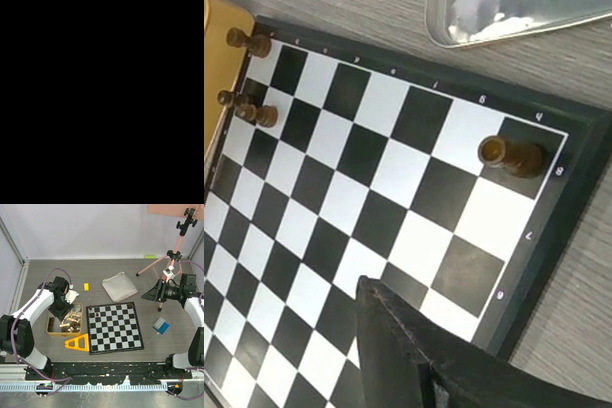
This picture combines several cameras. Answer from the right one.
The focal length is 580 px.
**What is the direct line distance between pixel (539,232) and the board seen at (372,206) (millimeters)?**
101

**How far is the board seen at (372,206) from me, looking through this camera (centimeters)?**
34.4

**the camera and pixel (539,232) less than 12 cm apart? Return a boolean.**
false

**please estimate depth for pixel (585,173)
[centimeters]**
27.7

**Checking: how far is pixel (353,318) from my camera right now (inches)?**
13.5

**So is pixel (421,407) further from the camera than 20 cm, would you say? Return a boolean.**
false

